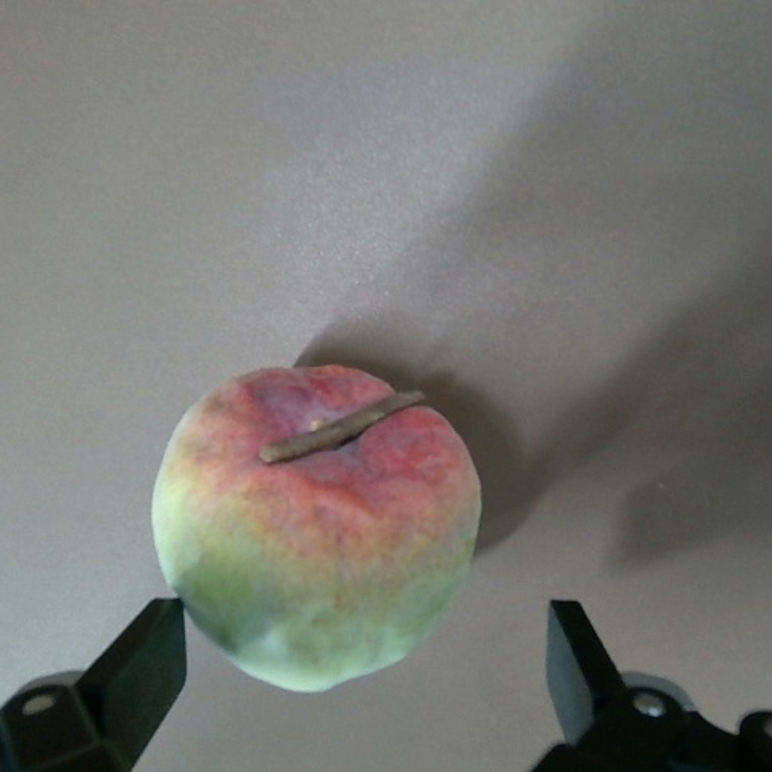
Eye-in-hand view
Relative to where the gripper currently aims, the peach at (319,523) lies 0.4 inches left and 1.4 inches up.
